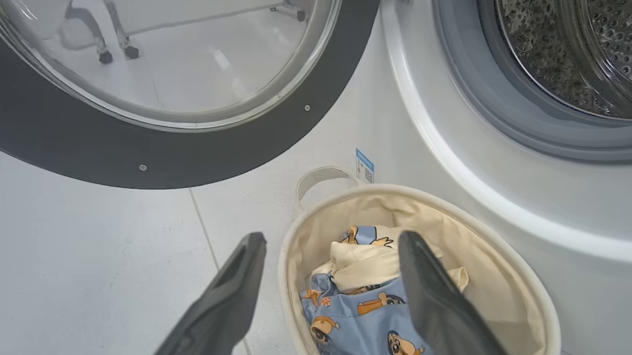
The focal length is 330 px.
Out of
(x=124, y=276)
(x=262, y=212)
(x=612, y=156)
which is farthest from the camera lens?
(x=262, y=212)

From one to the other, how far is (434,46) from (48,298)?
77.5cm

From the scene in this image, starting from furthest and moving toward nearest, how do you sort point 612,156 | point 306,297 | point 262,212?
point 262,212, point 306,297, point 612,156

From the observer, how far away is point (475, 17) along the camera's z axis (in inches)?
15.60

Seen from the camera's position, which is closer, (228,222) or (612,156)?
(612,156)

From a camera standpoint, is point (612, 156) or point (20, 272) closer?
point (612, 156)

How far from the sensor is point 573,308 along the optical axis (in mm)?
312

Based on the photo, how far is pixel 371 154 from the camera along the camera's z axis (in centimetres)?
61.1

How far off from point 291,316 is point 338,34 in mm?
336

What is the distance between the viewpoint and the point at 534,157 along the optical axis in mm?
333

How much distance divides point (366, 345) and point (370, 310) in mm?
32

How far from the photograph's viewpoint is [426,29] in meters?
0.42

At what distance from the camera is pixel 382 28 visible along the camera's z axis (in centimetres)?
47.1

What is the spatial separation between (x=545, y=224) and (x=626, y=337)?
12.1cm

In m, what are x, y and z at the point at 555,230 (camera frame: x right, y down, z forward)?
(0.244, 0.054, 0.323)

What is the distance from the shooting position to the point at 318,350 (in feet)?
1.05

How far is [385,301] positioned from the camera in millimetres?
311

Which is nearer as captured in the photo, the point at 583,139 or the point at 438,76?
the point at 583,139

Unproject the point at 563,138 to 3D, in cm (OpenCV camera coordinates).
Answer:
(23.0, -3.7, 29.8)

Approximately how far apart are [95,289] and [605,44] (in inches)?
39.40

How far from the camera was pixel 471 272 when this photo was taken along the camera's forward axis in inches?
15.84

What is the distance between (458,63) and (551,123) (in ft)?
0.41

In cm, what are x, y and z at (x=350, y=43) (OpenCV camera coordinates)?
(4.4, -17.5, 44.0)
